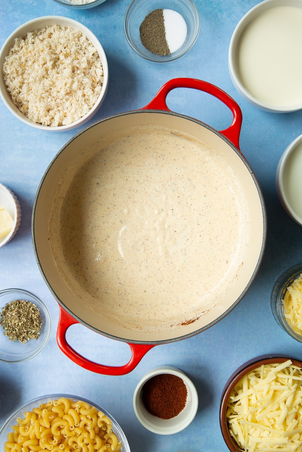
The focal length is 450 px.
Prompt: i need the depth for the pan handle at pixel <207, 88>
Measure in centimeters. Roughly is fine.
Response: 41

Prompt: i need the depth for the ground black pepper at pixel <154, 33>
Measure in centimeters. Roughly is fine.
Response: 47

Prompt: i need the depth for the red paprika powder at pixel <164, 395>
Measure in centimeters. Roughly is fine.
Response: 48

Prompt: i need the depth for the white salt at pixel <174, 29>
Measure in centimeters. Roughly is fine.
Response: 47

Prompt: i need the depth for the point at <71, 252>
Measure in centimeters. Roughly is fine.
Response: 47

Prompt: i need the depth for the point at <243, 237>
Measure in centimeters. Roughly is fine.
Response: 46

